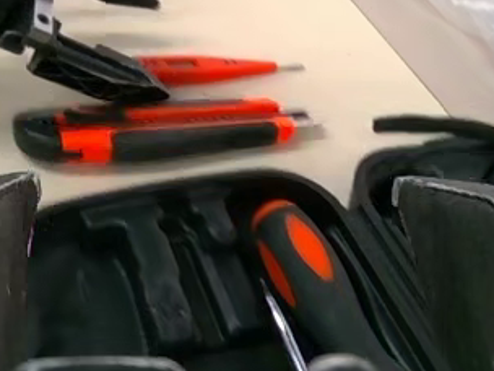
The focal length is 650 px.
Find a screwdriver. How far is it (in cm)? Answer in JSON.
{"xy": [304, 269], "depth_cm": 24.2}
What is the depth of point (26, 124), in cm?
30.6
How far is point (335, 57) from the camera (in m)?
0.410
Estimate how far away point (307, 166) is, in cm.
33.3
